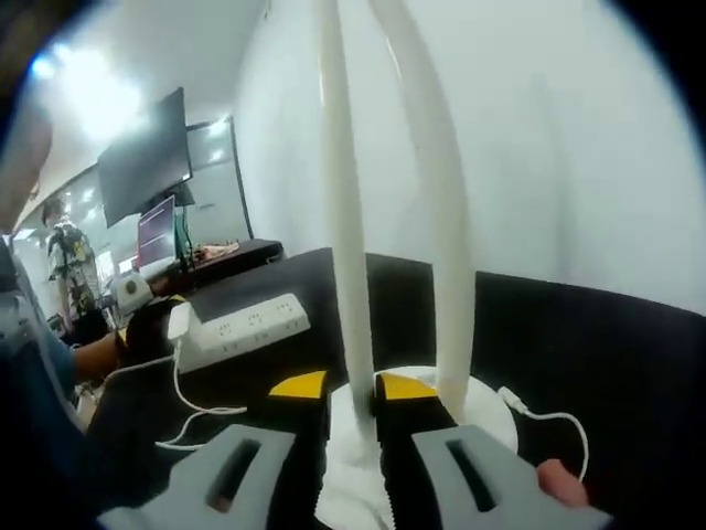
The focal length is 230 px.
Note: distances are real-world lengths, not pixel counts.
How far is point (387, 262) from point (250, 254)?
1168mm

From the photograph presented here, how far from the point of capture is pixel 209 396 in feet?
0.618

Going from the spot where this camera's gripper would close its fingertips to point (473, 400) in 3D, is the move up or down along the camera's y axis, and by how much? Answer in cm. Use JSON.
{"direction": "down", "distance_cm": 3.6}

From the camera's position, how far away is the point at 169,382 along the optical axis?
8.21 inches

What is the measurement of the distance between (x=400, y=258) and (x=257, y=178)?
1.591 metres

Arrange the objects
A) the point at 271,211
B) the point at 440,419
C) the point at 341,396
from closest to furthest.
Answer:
the point at 440,419
the point at 341,396
the point at 271,211

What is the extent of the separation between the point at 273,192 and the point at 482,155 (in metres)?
1.341

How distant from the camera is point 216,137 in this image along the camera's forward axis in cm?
219.5

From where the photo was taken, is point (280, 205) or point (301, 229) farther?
point (280, 205)

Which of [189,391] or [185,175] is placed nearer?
[189,391]

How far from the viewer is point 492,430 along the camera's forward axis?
9.8cm

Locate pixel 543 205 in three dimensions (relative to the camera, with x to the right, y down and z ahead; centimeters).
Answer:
(27.1, -8.8, 24.4)

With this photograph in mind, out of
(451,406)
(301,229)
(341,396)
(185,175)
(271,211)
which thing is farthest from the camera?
(271,211)

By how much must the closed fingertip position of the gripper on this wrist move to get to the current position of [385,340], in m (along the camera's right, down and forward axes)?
(0.024, 0.027, 0.124)

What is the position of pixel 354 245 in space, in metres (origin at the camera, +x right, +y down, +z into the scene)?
(0.000, -0.007, 0.078)

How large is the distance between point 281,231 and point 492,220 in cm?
134.2

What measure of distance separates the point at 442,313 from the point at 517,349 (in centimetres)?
15.7

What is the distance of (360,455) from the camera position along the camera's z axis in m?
0.108

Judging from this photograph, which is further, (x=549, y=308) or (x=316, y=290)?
(x=316, y=290)

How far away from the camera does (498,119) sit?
249 mm

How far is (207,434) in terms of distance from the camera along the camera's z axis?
13.8 centimetres

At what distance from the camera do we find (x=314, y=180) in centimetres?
85.6

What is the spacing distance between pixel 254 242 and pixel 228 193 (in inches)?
38.50

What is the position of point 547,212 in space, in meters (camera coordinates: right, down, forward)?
(0.277, -0.078, 0.242)

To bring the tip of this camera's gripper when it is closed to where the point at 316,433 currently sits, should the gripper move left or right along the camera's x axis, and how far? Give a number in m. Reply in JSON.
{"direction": "left", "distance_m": 0.024}

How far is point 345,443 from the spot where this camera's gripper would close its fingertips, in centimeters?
6.1

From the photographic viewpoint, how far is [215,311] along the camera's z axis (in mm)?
437
